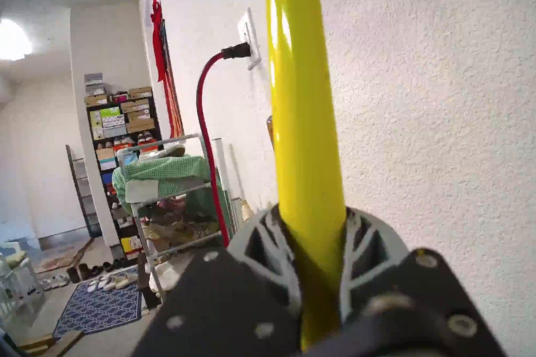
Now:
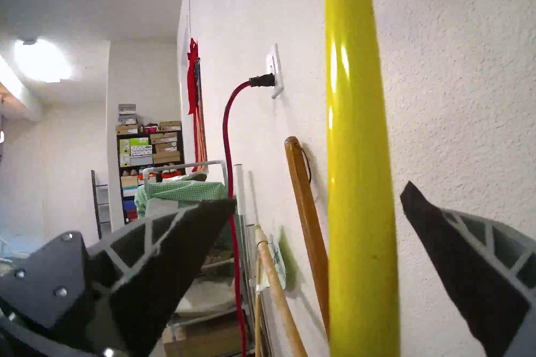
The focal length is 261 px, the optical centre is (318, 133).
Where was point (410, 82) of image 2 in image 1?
[411, 65]
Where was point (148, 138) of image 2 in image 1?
[119, 108]
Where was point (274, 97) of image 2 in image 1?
[250, 69]
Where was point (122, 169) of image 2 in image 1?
[96, 142]
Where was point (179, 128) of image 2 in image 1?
[150, 95]
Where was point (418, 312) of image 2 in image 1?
hidden
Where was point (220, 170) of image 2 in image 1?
[199, 144]
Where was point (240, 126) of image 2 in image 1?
[215, 98]
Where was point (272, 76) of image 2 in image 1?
[247, 45]
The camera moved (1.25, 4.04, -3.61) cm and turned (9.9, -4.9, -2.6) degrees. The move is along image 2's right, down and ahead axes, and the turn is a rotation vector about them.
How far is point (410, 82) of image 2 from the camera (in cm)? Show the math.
Same point in image 1: (411, 65)
Lens distortion: small
Without the rotation = (411, 65) rotated by (-9.9, 4.9, 2.6) degrees = (436, 115)
Shift in y = 115 - 82 = 33 px
Pixels from centre = 115 - 133 = -18 px
Depth = (focal length * move down - pixels from centre * move ahead) / shift = (261 * 4.04 - (-18) * (-3.61)) / 33 = (1054.44 - 64.98) / 33 = 989.46 / 33 = 30.0 cm
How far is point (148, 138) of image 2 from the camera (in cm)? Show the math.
Same point in image 1: (119, 108)
Lens distortion: too large to triangulate
Estimated depth ~ 294.7 cm
